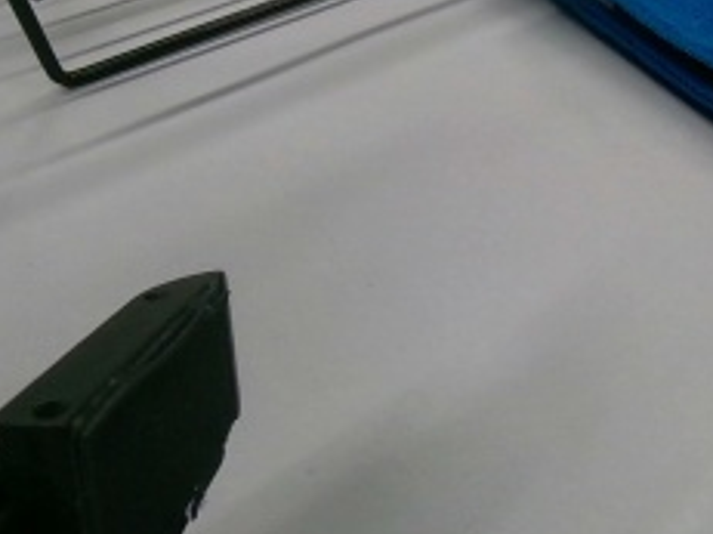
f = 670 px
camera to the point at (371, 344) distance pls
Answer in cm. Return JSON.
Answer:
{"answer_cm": 15.2}
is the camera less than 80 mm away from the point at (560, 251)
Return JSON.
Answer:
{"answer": false}
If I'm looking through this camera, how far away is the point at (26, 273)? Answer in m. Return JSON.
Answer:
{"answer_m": 0.165}
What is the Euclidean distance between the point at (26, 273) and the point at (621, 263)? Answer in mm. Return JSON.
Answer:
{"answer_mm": 143}
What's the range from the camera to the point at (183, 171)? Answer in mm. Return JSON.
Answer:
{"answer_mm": 184}
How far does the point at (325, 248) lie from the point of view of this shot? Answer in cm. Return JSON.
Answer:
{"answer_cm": 16.8}
